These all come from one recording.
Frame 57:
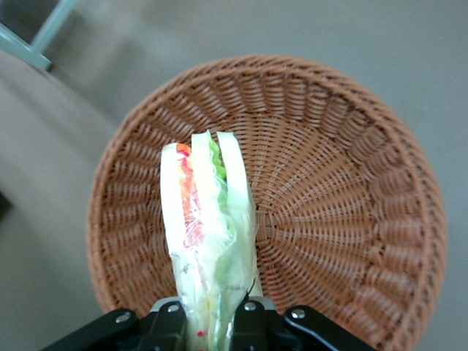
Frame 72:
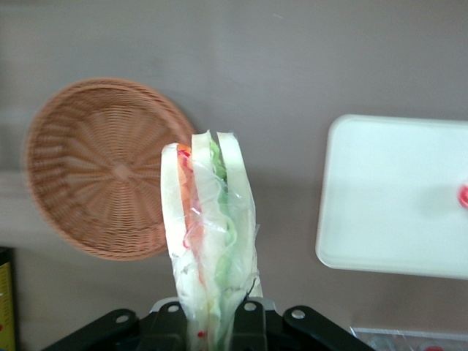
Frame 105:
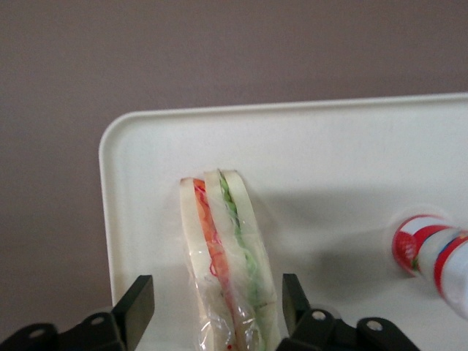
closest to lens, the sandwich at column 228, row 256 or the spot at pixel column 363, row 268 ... The sandwich at column 228, row 256.
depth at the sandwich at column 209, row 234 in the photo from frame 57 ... 13.3 cm.
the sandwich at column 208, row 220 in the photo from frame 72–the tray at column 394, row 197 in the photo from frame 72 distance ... 44.6 cm.
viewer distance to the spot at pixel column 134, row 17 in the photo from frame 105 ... 22.8 cm.
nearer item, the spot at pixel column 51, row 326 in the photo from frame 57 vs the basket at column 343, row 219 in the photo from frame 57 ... The basket at column 343, row 219 in the photo from frame 57.
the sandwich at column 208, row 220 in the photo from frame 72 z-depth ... 14.1 cm.
